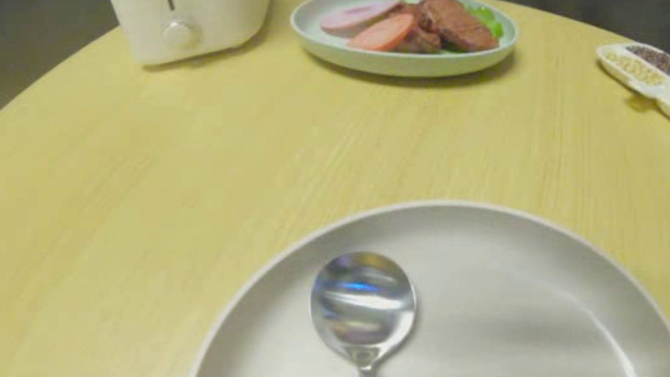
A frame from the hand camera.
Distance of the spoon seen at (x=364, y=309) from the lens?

About 16.7cm.

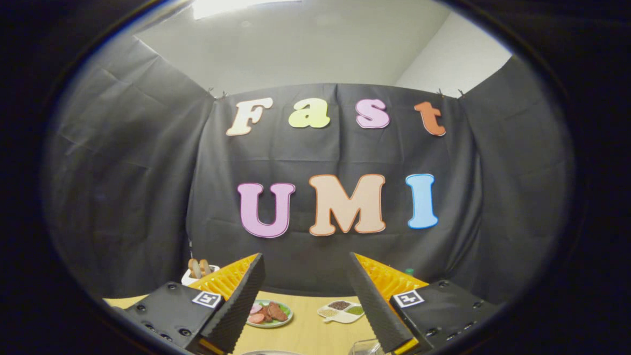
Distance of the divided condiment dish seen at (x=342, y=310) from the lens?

About 49.3cm.

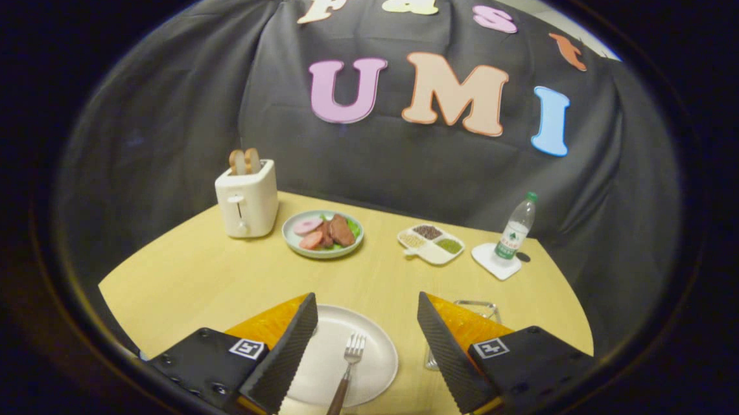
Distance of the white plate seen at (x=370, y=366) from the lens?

About 22.0cm.

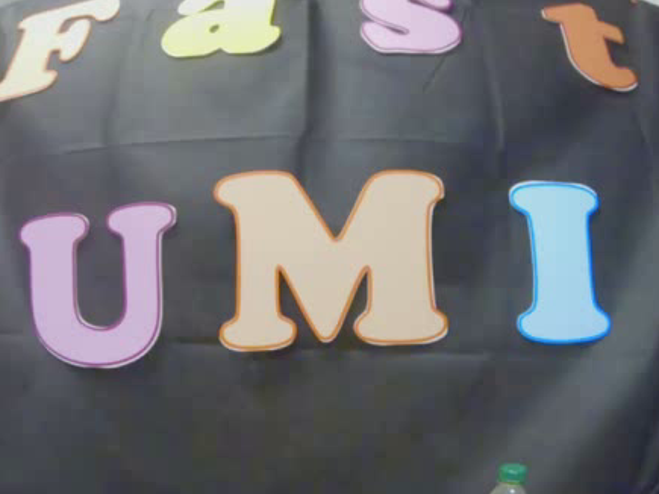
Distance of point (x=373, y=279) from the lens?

About 79.4cm.

